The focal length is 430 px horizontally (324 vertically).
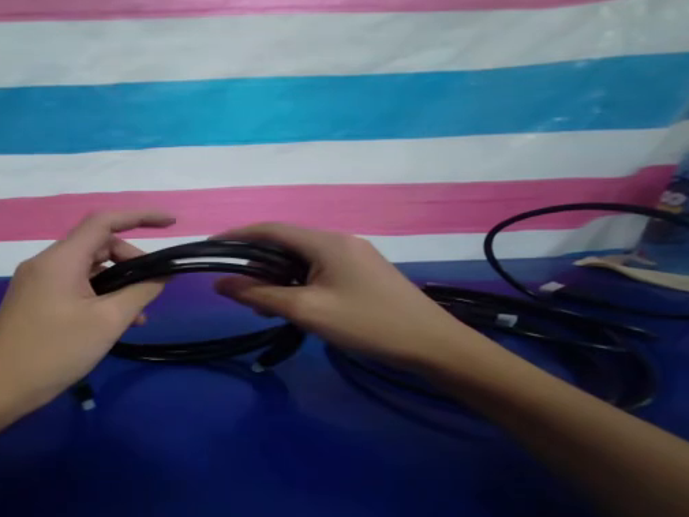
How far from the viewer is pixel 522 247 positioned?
633 mm

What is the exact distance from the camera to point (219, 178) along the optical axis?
452 mm

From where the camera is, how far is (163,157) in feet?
1.37

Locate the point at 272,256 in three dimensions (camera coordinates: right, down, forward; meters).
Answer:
(-0.032, -0.002, 0.212)

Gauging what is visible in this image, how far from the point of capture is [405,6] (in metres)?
0.44

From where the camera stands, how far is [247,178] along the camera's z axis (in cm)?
46.1

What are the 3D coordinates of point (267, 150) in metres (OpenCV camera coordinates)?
(-0.075, -0.145, 0.456)

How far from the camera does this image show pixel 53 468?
215mm

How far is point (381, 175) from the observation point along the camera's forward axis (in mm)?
508

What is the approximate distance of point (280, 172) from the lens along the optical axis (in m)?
0.47

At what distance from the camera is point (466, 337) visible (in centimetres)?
20.7

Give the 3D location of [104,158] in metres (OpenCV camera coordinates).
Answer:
(-0.226, -0.138, 0.391)
